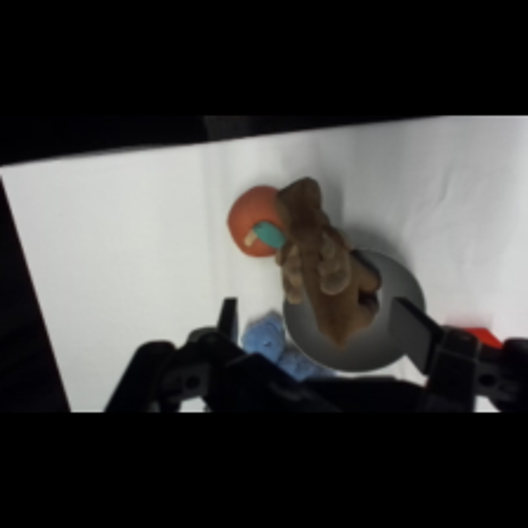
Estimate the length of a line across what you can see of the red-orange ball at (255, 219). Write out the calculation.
True size ≈ 8.7 cm
Endpoints: (255, 187), (255, 255)
Apparent size = 255 - 187 = 68 px
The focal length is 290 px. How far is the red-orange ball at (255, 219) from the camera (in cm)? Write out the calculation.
Distance from the camera = focal length · true size / apparent size = 290 · 8.7 / 68 = 37.1 cm
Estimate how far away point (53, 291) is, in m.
0.54
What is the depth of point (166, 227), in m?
0.45
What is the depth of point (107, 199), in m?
0.46
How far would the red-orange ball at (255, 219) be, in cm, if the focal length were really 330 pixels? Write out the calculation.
Distance from the camera = focal length · true size / apparent size = 330 · 8.7 / 68 = 42.2 cm
